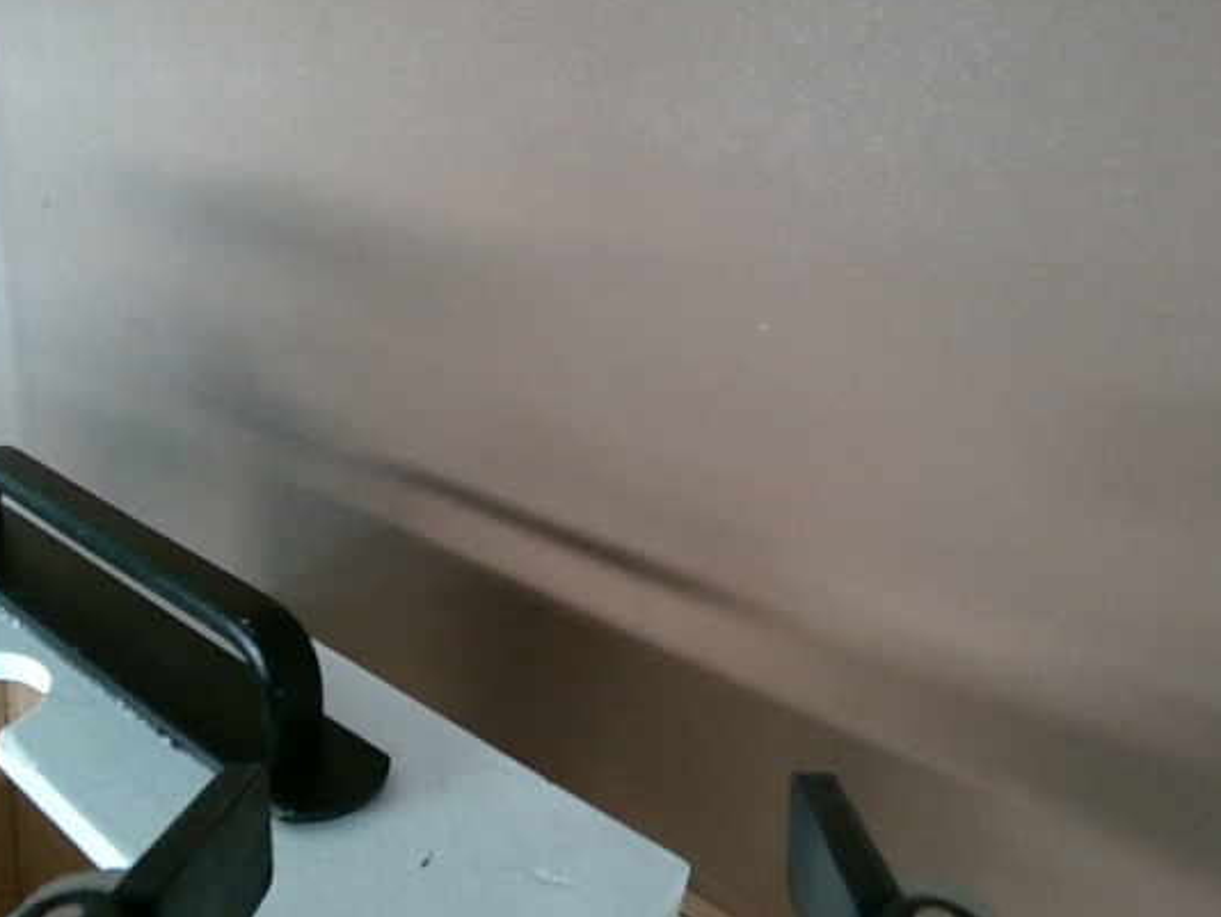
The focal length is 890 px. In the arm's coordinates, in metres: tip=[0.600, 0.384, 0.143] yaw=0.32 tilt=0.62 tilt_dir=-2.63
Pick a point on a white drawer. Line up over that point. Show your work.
White drawer: pixel (453, 865)
Going straight down, the gripper lands at: (816, 572)
Offset right in the image ≈ -0.021 m
Offset up in the image ≈ -0.024 m
Image right, in the arm's axes = (cos(yaw), sin(yaw)) = (cos(0.32), sin(0.32)) = (0.949, 0.315)
Image up, in the arm's axes = (-sin(yaw), cos(yaw)) = (-0.315, 0.949)
Move = offset right × image right + offset up × image up = -0.021 × (0.949, 0.315) + (-0.024) × (-0.315, 0.949) = (-0.012, -0.029) m
Goal = tip + move = (0.600, 0.384) + (-0.012, -0.029) = (0.588, 0.355) m
Length of the move = √((-0.012)² + (-0.029)²) = 0.031 m
Lined up before the move (within 0.02 m)? 0.031 ≥ 0.02, so no
